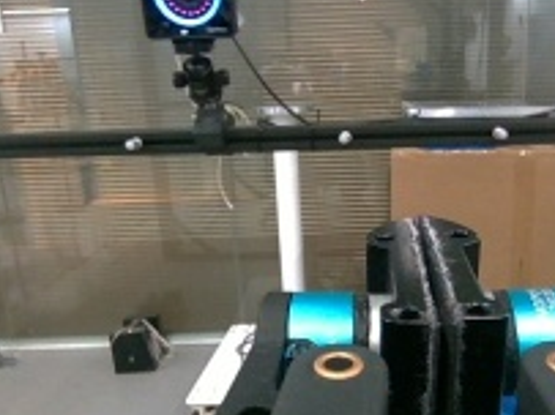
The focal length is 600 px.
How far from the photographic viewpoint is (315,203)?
2.452m

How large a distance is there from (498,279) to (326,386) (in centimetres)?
171.1

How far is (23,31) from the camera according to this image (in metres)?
2.489

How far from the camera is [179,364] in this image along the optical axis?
245.2 centimetres

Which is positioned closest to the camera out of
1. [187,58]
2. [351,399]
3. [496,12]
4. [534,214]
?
[351,399]

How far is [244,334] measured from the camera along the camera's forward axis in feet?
8.381

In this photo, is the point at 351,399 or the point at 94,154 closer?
the point at 351,399

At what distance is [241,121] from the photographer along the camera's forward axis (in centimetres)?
106.0

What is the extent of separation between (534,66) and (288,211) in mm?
1158

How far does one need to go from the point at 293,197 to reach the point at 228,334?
82.1 centimetres

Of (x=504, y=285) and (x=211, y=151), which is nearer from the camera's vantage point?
(x=211, y=151)

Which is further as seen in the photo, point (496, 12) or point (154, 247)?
point (154, 247)

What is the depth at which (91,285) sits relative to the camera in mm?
2688

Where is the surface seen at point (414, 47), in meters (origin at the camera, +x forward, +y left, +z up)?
(2.332, -0.544, 0.629)

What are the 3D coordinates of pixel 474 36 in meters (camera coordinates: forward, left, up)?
(2.297, -0.777, 0.672)

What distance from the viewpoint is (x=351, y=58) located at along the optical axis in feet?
7.784

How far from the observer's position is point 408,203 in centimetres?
165.9

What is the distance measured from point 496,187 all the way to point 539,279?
30.5cm

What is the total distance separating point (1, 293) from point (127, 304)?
54.8 centimetres

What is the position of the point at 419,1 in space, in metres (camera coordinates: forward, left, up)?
(2.294, -0.555, 0.796)

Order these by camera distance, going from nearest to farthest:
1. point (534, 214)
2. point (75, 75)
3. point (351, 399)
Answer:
point (351, 399) < point (534, 214) < point (75, 75)

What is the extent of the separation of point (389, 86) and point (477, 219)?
0.917 metres

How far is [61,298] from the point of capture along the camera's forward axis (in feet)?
8.903
